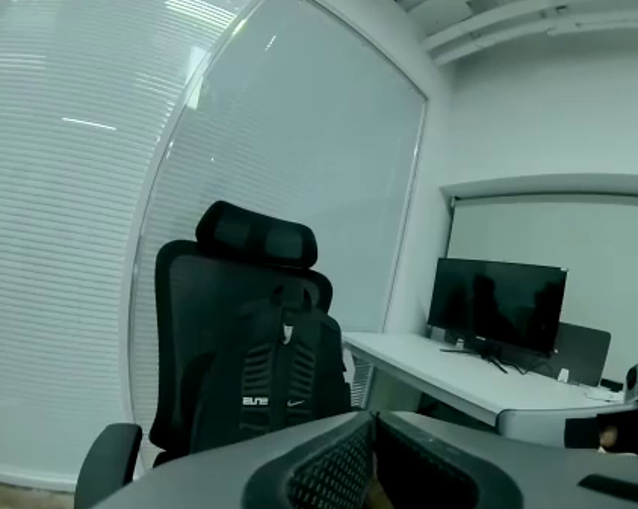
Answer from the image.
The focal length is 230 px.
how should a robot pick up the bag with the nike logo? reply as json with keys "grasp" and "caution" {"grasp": "grip the top handle or a shoulder strap and lift straight up", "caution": "lift slowly so the straps don't snag on the chair and make it roll"}
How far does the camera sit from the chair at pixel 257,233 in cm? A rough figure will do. ~74 centimeters
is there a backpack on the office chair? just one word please yes
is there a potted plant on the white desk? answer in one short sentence no, i don't see a potted plant on the desk.
